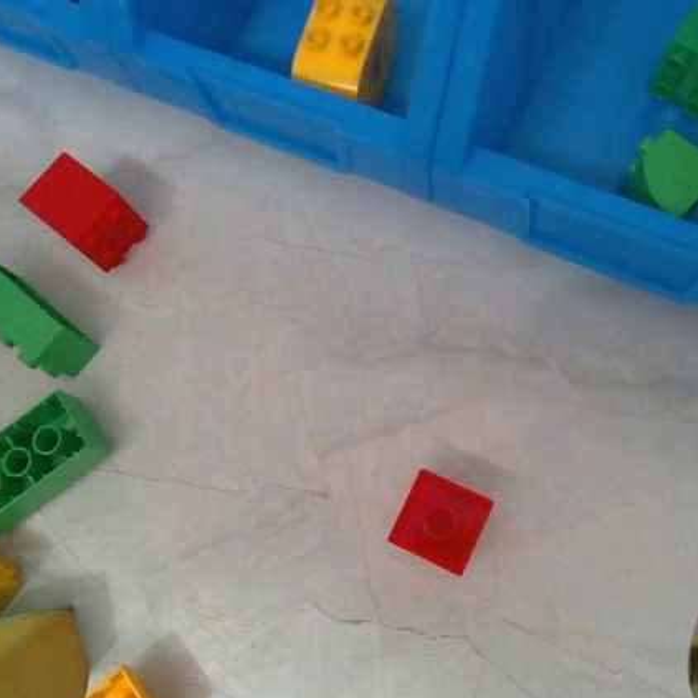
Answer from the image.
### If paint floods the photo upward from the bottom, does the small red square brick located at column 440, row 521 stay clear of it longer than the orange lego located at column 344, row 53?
no

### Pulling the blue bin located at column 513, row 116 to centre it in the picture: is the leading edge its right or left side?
left

